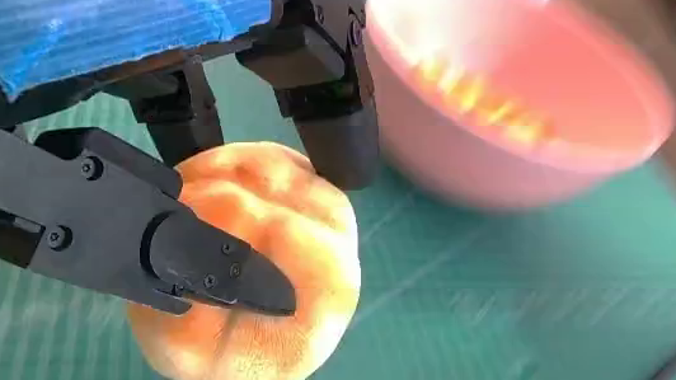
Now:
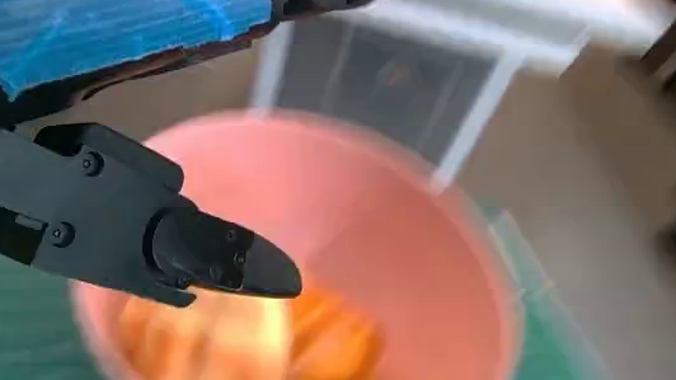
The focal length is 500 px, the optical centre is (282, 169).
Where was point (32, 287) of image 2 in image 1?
[263, 98]
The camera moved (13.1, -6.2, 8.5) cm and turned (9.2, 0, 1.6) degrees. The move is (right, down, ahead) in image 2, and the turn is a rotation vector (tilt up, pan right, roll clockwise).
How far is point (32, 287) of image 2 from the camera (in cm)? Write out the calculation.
In image 1: (263, 98)
Lens distortion: small
Without the rotation = (263, 98) rotated by (-9.2, 0, -1.6) degrees = (262, 179)
Parallax in x = 262 - 32 = 230 px
Pixels from centre = 262 - 282 = -20 px
Depth = (focal length * move right - pixels from centre * move ahead) / parallax = (500 * 13.1 - (-20) * 8.5) / 230 = (6550 - (-170)) / 230 = 6720 / 230 = 29.2 cm
